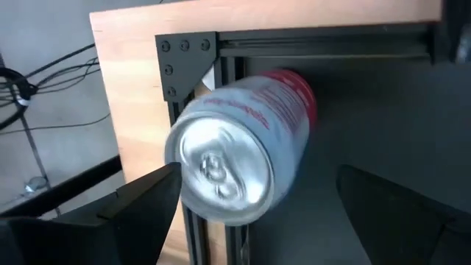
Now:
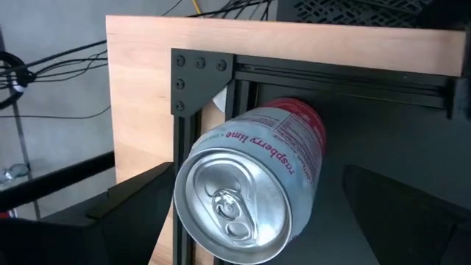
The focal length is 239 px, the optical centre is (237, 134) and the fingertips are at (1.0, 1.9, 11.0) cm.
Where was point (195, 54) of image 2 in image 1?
[178, 38]
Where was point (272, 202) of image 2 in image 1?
[253, 159]
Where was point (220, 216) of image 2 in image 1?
[210, 180]
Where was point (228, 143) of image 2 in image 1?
[206, 108]
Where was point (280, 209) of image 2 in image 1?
[262, 165]
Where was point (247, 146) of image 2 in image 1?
[223, 108]
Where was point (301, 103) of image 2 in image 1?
[288, 72]
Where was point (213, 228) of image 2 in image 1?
[206, 193]
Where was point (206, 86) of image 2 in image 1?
[193, 67]
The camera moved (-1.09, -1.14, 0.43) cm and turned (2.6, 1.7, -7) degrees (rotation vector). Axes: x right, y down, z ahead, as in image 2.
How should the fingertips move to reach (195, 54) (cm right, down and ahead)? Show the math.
Same point in image 1: (178, 38)
Lens distortion: small
Corrected for the turn = (178, 38) rotated by (-2.6, -1.7, 7) degrees = (183, 43)
Parallax in x = 183 - 195 = -12 px
Pixels from centre = 183 - 237 = -54 px
Depth = (focal length * move right - pixels from centre * move ahead) / parallax = (239 * (-1.09) - (-54) * 0.43) / (-12) = (-260.51 - (-23.22)) / (-12) = -237.29 / (-12) = 19.8 cm
Right of the camera = (x - centre x) * depth / focal length = (195 - 237) * 19.8 / 239 = -3.5 cm
Down from the camera = (y - centre y) * depth / focal length = (54 - 134) * 19.8 / 239 = -6.6 cm
From the fingertips = (right, down, depth) - fingertips = (-3.5, -6.6, 19.8) - (1.0, 1.9, 11.0) = (-4.5, -8.5, 8.8) cm
Between the fingers? no
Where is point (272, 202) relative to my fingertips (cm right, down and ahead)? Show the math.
Same point in image 1: (253, 159)
Lens distortion: small
Corrected for the turn = (253, 159) rotated by (-2.6, -1.7, 7) degrees = (242, 171)
Parallax in y = 171 - 202 = -31 px
Pixels from centre = 171 - 134 = 37 px
Depth = (focal length * move down - pixels from centre * move ahead) / parallax = (239 * (-1.14) - 37 * 0.43) / (-31) = (-272.46 - 15.91) / (-31) = -288.37 / (-31) = 9.3 cm
Right of the camera = (x - centre x) * depth / focal length = (272 - 237) * 9.3 / 239 = 1.4 cm
Down from the camera = (y - centre y) * depth / focal length = (202 - 134) * 9.3 / 239 = 2.6 cm
From the fingertips = (right, down, depth) - fingertips = (1.4, 2.6, 9.3) - (1.0, 1.9, 11.0) = (0.4, 0.7, -1.7) cm
Between the fingers? yes
